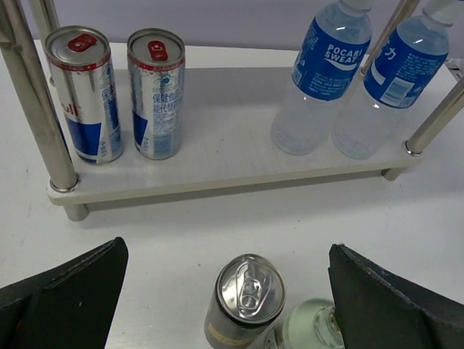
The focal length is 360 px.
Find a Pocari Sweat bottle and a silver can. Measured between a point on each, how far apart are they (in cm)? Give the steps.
Pocari Sweat bottle: at (336, 42), depth ≈ 33.0 cm
Silver can: at (156, 51), depth ≈ 31.2 cm
Gap across the image ≈ 16.4 cm
Depth gap = 33.0 - 31.2 = 1.8 cm
Distance = sqrt(gap across the image^2 + depth gap^2) = sqrt(16.4^2 + 1.8^2) = 16.5 cm
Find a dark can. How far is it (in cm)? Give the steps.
Position in the image: (248, 296)
Edge pixels: (217, 279), (265, 328)
Size in pixels = sqrt((265 - 217)^2 + (328 - 279)^2) = 69 px
Actual size ≈ 5.2 cm
Distance from the camera = focal length * actual size / size in pixels = 360 * 5.2 / 69 = 27.1 cm
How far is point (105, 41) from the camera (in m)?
0.31
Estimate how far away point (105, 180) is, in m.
0.39
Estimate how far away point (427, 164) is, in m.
0.59
